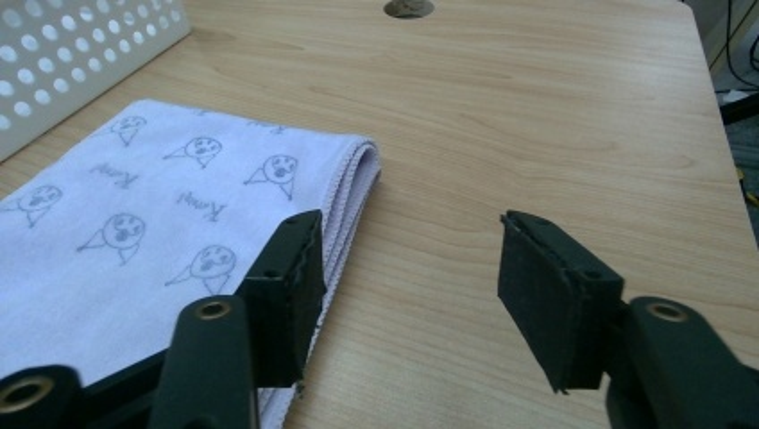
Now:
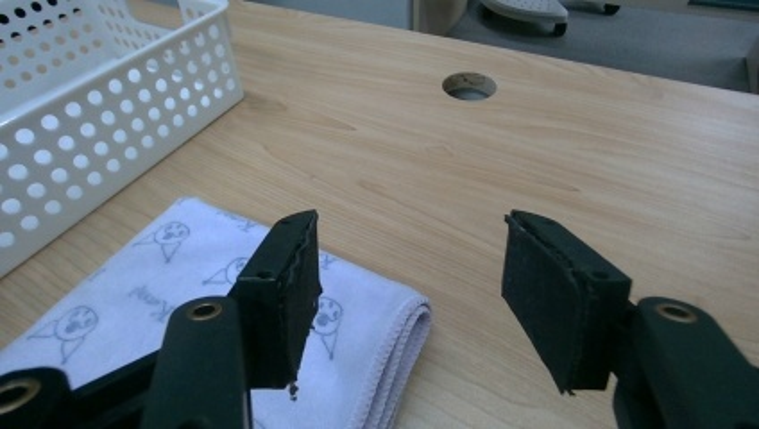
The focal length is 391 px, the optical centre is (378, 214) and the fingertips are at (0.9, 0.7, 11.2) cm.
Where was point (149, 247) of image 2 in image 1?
[108, 136]
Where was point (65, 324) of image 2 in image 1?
[28, 200]
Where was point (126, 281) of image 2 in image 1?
[87, 162]
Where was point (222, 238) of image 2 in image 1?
[179, 123]
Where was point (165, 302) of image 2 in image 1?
[128, 174]
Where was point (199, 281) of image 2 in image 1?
[160, 157]
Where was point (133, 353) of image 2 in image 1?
[100, 213]
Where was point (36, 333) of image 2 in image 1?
[1, 208]
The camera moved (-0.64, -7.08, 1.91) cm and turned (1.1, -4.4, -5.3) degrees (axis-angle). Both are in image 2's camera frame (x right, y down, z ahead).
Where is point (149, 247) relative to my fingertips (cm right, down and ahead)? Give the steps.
Same point in image 1: (108, 136)
Lens distortion: small
With the camera's turn undone = (108, 136) rotated by (-1.1, 4.4, 5.3) degrees = (159, 125)
Shift in y = 125 − 247 = -122 px
Pixels from centre = 125 − 214 = -89 px
Depth = (focal length × move down − pixels from centre × move ahead) ÷ shift = (391 × (-7.08) − (-89) × 1.91) ÷ (-122) = (-2768.28 − (-169.99)) ÷ (-122) = -2598.29 ÷ (-122) = 21.3 cm
Right of the camera = (x − centre x) × depth ÷ focal length = (149 − 378) × 21.3 ÷ 391 = -12.5 cm
Down from the camera = (y − centre y) × depth ÷ focal length = (247 − 214) × 21.3 ÷ 391 = 1.8 cm
From the fingertips = (right, down, depth) − fingertips = (-12.5, 1.8, 21.3) − (0.9, 0.7, 11.2) = (-13.4, 1.1, 10.1) cm
Would closing now pinch that exact spot? no
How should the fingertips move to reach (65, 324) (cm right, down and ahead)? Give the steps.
Same point in image 1: (28, 200)
Lens distortion: small
With the camera's turn undone = (28, 200) rotated by (-1.1, 4.4, 5.3) degrees = (81, 179)
Shift in y = 179 − 324 = -145 px
Pixels from centre = 179 − 214 = -35 px
Depth = (focal length × move down − pixels from centre × move ahead) ÷ shift = (391 × (-7.08) − (-35) × 1.91) ÷ (-145) = (-2768.28 − (-66.85)) ÷ (-145) = -2701.43 ÷ (-145) = 18.6 cm
Right of the camera ≈ -15.1 cm
Down from the camera ≈ 5.3 cm
From the fingertips = (right, down, depth) − fingertips = (-15.1, 5.3, 18.6) − (0.9, 0.7, 11.2) = (-16.0, 4.6, 7.4) cm
Would closing now pinch that exact spot? no
